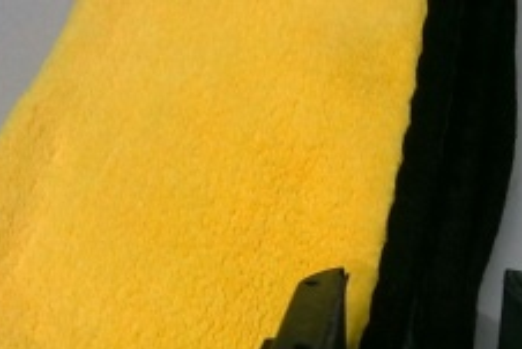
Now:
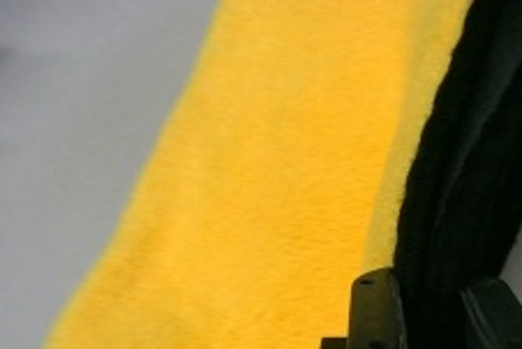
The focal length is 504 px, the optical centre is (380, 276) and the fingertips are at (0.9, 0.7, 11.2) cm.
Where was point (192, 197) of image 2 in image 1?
[51, 196]
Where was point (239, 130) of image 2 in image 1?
[110, 124]
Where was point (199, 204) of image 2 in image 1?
[59, 204]
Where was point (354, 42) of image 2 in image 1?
[244, 40]
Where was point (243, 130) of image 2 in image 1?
[116, 125]
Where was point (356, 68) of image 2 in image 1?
[245, 65]
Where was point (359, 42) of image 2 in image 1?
[249, 40]
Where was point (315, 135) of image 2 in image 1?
[198, 133]
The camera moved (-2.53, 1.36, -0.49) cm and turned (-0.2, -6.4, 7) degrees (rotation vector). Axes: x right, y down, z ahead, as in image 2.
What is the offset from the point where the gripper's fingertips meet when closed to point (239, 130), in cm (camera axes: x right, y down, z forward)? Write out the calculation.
Match in image 1: (110, 124)
Lens distortion: small
Corrected for the turn = (110, 124) rotated by (0.2, 6.4, -7) degrees = (163, 159)
Disparity in x = 163 − 239 = -76 px
Pixels from centre = 163 − 380 = -217 px
Depth = (focal length × move right − pixels from centre × move ahead) ÷ disparity = (504 × (-2.53) − (-217) × (-0.49)) ÷ (-76) = (-1275.12 − 106.33) ÷ (-76) = -1381.45 ÷ (-76) = 18.2 cm
Right of the camera = (x − centre x) × depth ÷ focal length = (239 − 380) × 18.2 ÷ 504 = -5.1 cm
Down from the camera = (y − centre y) × depth ÷ focal length = (130 − 276) × 18.2 ÷ 504 = -5.3 cm
From the fingertips = (right, down, depth) − fingertips = (-5.1, -5.3, 18.2) − (0.9, 0.7, 11.2) = (-6.0, -6.0, 7.0) cm
Would closing now pinch that exact spot? no
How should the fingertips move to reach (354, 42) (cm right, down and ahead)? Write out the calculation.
Match in image 1: (244, 40)
Lens distortion: small
Corrected for the turn = (244, 40) rotated by (0.2, 6.4, -7) degrees = (276, 59)
Disparity in x = 276 − 354 = -78 px
Pixels from centre = 276 − 380 = -104 px
Depth = (focal length × move right − pixels from centre × move ahead) ÷ disparity = (504 × (-2.53) − (-104) × (-0.49)) ÷ (-78) = (-1275.12 − 50.96) ÷ (-78) = -1326.08 ÷ (-78) = 17.0 cm
Right of the camera = (x − centre x) × depth ÷ focal length = (354 − 380) × 17.0 ÷ 504 = -0.9 cm
Down from the camera = (y − centre y) × depth ÷ focal length = (42 − 276) × 17.0 ÷ 504 = -7.9 cm
From the fingertips = (right, down, depth) − fingertips = (-0.9, -7.9, 17.0) − (0.9, 0.7, 11.2) = (-1.8, -8.6, 5.8) cm
Would closing now pinch that exact spot? no
